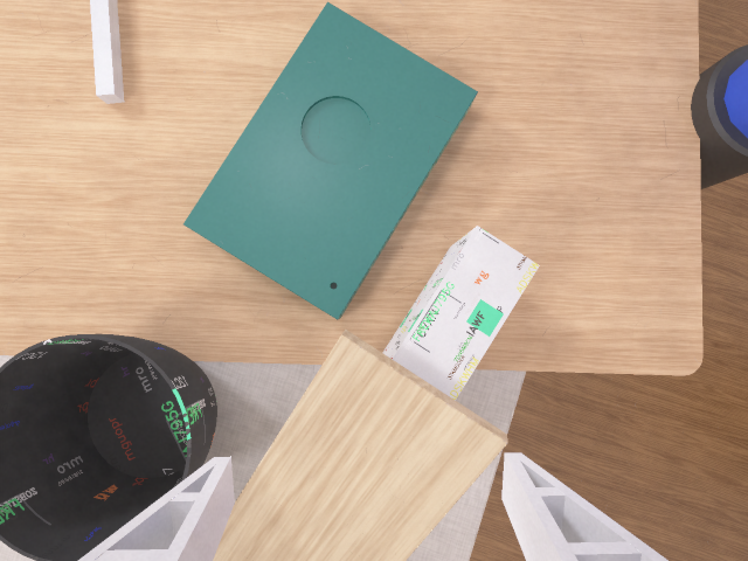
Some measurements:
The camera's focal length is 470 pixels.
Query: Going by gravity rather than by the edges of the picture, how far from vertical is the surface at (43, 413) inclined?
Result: Around 11 degrees.
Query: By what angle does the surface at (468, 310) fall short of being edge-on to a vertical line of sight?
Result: Around 90 degrees.
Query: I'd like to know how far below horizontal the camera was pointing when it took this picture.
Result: Around 86 degrees.
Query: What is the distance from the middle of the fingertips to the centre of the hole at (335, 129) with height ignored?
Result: Around 7 in.
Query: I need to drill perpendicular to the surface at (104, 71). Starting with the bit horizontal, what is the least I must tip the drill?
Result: Around 90 degrees.
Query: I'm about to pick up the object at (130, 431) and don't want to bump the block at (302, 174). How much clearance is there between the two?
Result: Around 3 in.
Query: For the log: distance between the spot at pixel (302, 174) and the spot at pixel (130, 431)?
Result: Around 9 in.
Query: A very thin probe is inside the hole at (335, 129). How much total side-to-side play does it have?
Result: Around 2 in.
